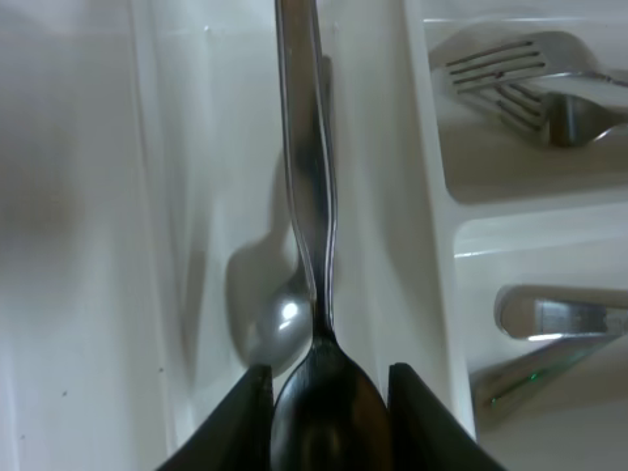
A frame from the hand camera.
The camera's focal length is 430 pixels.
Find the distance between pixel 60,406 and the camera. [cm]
16.1
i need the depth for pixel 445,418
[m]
0.066
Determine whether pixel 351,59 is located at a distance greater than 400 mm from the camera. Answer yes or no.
no
